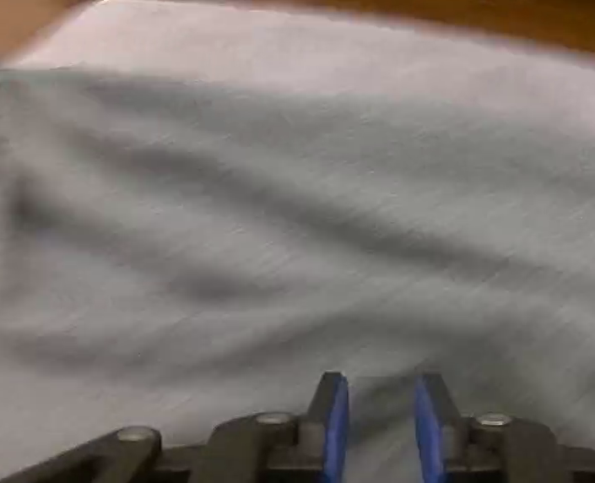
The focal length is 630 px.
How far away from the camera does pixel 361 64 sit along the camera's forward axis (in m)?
0.349

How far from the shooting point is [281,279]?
0.795 ft

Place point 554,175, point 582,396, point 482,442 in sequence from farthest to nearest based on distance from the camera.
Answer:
point 554,175
point 582,396
point 482,442

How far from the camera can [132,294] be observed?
0.250 meters

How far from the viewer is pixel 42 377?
23.6 centimetres

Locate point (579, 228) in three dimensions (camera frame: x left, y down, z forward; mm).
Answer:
(-119, -6, 248)

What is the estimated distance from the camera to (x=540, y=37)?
118.3 cm

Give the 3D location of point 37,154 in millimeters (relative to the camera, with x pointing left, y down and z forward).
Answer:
(131, -43, 295)

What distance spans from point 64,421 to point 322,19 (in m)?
0.287

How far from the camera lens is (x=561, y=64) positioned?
33.2 centimetres

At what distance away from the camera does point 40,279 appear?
0.265 meters

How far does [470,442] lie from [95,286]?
0.653 ft

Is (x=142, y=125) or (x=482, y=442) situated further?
(x=142, y=125)

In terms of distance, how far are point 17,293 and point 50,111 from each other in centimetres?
10.0

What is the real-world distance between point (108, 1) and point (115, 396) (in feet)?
1.143

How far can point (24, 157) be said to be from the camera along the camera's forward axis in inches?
11.61

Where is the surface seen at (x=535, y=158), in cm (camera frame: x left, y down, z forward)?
(-11.0, -3.9, 27.7)

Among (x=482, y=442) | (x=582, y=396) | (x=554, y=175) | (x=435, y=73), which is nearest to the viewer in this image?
(x=482, y=442)

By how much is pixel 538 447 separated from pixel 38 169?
27.2 centimetres

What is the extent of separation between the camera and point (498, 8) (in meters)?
1.265

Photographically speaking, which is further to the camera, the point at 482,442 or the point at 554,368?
the point at 554,368

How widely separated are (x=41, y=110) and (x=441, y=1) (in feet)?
3.927
